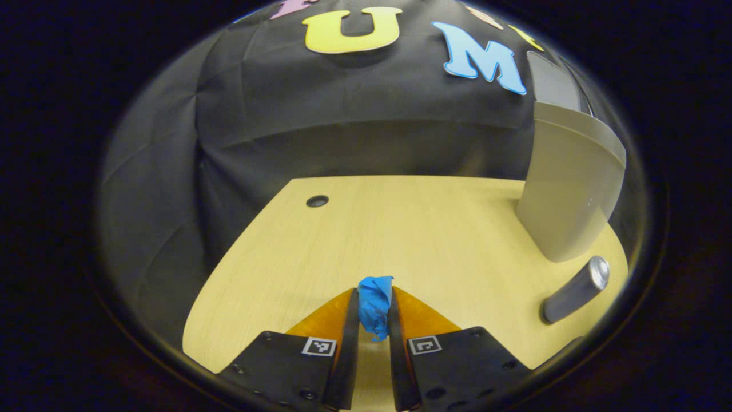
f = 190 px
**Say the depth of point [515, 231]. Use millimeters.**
Around 306 millimeters.

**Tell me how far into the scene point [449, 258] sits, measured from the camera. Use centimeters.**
Around 27.4 centimeters.

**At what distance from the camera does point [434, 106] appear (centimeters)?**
Around 44.7 centimeters.

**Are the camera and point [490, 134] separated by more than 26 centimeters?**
Yes.

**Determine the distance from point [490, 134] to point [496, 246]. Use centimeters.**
Around 46.3 centimeters.

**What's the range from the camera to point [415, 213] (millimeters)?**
Around 385 millimeters.

